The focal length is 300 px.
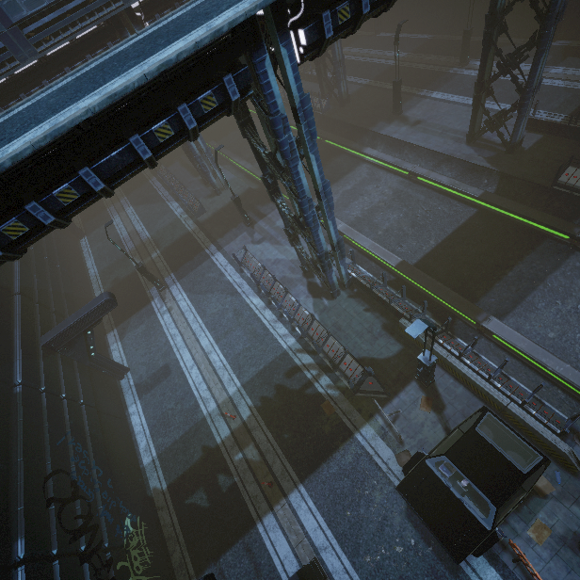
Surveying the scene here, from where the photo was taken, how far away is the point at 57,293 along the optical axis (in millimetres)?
18057

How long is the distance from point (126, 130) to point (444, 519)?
44.1ft

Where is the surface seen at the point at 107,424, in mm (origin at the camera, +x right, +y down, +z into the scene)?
(-8647, 6363, 14180)

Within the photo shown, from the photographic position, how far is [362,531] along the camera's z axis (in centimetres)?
1043

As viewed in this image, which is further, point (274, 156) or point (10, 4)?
point (10, 4)

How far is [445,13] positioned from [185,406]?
39.4 metres

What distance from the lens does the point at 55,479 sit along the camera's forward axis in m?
9.73

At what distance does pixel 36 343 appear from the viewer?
1368 centimetres

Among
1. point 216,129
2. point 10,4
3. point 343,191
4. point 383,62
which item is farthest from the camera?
point 216,129

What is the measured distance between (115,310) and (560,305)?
84.0 feet

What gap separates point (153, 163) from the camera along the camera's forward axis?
7704 millimetres

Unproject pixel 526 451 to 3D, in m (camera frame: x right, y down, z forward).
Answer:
(6.98, 4.77, 8.91)

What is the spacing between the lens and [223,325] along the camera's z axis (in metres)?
17.4

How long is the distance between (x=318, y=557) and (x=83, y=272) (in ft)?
81.7

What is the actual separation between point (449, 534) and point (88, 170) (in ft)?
43.4

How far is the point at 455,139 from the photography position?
2038cm

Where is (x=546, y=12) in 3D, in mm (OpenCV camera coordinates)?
(10986, -11882, 13069)

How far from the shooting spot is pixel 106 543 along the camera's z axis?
9.80 meters

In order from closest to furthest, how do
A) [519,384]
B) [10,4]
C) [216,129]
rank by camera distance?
[519,384]
[10,4]
[216,129]

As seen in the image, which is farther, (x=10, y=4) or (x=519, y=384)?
(x=10, y=4)

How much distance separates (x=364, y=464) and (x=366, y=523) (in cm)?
179

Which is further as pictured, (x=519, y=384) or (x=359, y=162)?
(x=359, y=162)

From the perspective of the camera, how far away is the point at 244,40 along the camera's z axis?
282 inches
